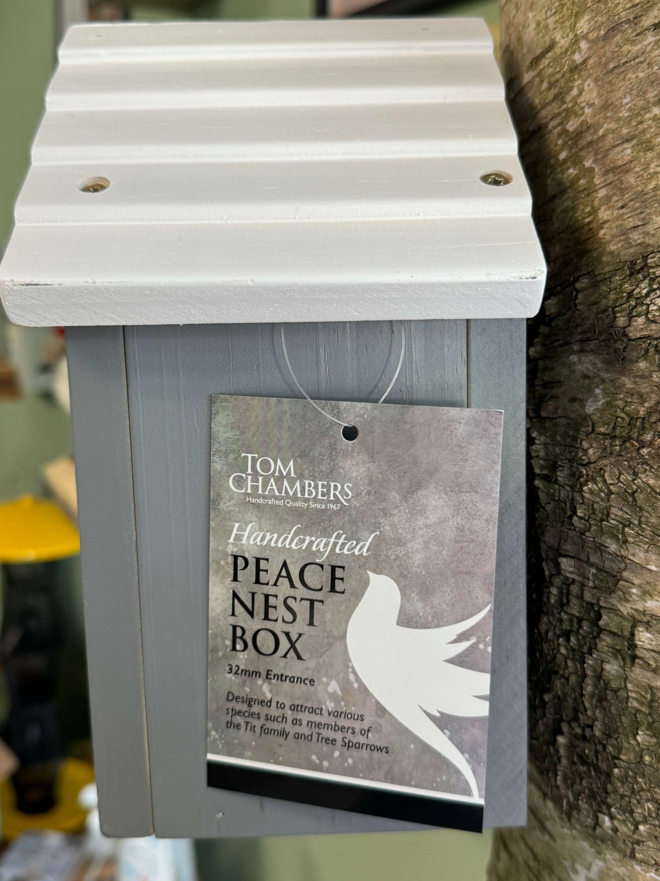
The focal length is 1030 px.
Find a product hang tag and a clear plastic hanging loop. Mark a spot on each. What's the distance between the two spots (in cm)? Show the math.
Product hang tag: pixel (352, 606), depth ≈ 26.5 cm
Clear plastic hanging loop: pixel (316, 404), depth ≈ 26.2 cm
Difference in the image plane ≈ 5.3 cm
Depth difference = 26.5 − 26.2 = 0.3 cm
Total distance = √(difference in the image plane² + depth difference²) = √(5.3² + 0.3²) = 5.3 cm
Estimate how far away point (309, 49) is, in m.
0.286
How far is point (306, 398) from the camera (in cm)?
26.5
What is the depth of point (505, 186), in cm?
25.3
